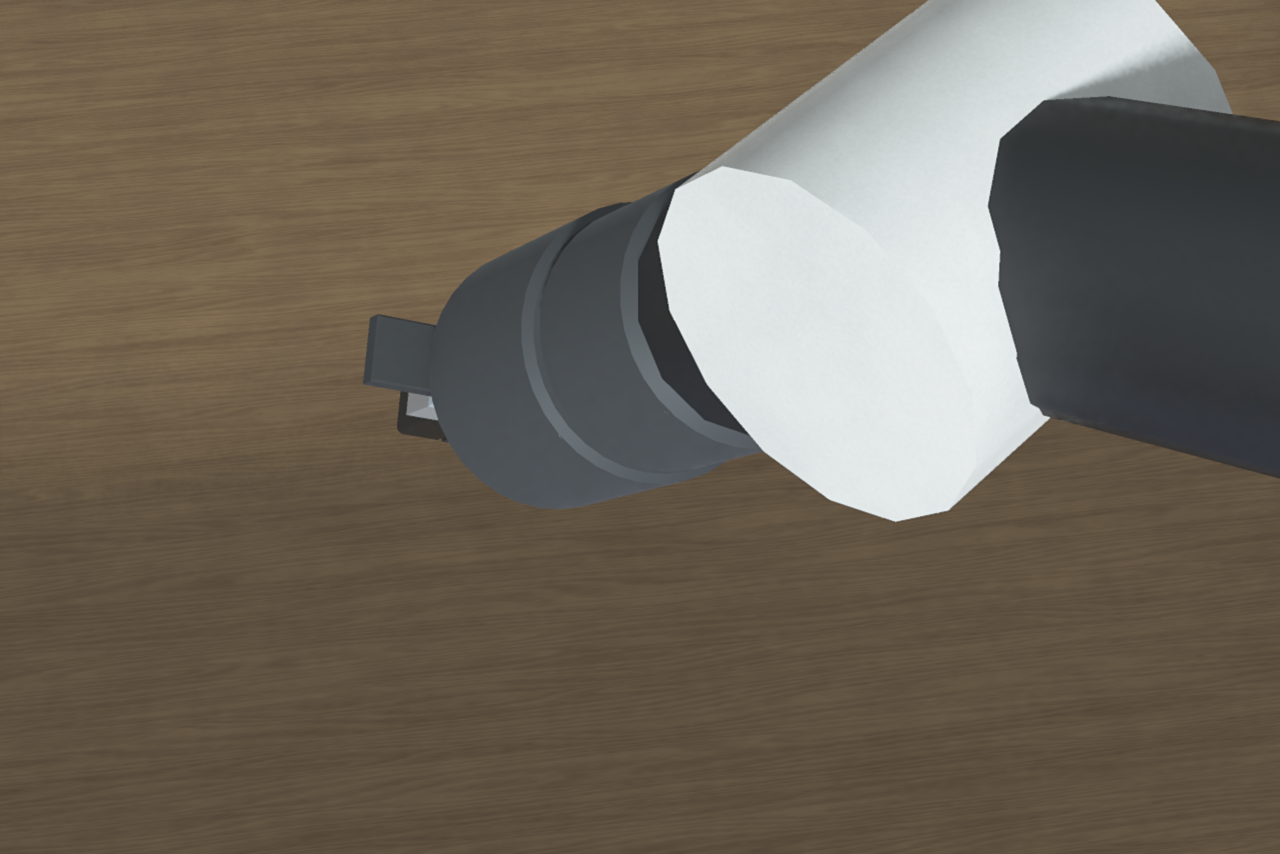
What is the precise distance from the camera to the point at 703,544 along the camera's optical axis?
192.3 centimetres

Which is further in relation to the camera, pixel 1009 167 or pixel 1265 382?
pixel 1009 167

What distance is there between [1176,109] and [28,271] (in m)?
1.81

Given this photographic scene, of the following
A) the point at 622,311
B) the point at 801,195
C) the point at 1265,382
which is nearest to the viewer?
the point at 1265,382

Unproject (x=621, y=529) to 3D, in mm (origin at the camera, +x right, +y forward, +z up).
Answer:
(-15, 1931, -81)

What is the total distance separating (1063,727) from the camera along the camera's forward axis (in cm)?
182.0

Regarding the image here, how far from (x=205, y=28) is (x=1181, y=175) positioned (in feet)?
6.61

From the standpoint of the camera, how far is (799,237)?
0.40 m

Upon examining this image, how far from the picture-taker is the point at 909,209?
0.39 m

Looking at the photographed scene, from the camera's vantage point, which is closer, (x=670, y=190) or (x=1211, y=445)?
(x=1211, y=445)

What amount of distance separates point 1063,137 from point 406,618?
1.51 m

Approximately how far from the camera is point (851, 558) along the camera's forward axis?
1.92 meters

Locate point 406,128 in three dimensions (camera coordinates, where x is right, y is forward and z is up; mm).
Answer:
(-211, 2216, 270)

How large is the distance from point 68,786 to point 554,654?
36.9cm

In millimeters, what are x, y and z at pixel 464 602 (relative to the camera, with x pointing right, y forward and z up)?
(-135, 1884, -135)

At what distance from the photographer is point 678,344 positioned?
0.47 metres

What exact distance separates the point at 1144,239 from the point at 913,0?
2.01m

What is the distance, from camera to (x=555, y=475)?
0.54 m

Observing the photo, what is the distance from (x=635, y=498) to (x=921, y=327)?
1566 mm

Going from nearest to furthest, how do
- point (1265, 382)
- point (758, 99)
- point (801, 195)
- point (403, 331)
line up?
point (1265, 382), point (801, 195), point (403, 331), point (758, 99)

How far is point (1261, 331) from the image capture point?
356mm

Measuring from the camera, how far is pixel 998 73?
1.334ft

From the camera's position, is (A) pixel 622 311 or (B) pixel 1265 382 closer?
(B) pixel 1265 382
